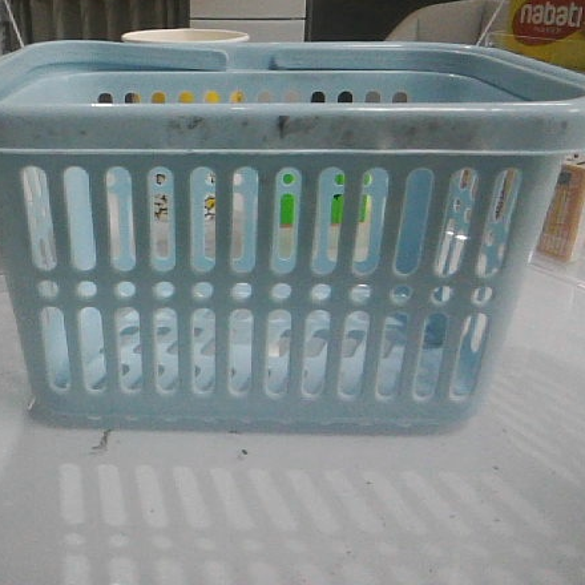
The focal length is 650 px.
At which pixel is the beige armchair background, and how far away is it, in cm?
(472, 21), 163.0 cm
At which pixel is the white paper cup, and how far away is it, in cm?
(178, 35), 68.1 cm
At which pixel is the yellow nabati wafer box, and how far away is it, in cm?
(576, 16), 58.7 cm
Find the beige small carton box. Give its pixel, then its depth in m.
(583, 177), 0.522 m
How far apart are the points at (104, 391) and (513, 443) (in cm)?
22.1
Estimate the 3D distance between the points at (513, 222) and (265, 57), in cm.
23.4
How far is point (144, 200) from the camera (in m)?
0.30
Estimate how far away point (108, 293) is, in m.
0.32
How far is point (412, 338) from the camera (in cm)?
32.6
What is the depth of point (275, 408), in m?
0.35
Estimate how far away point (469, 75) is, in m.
0.43
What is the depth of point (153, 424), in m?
0.37
